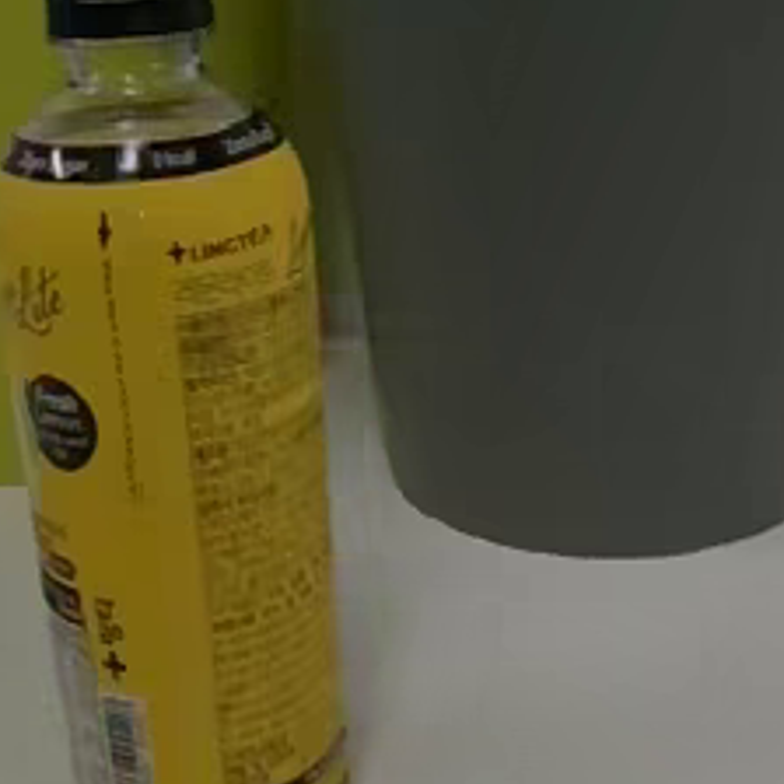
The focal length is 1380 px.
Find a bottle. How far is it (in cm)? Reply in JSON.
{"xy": [155, 274], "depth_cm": 24.6}
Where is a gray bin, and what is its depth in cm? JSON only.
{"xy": [610, 145], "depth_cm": 38.0}
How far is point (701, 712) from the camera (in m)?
0.362
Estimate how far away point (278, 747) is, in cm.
29.3
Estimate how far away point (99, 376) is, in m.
0.253
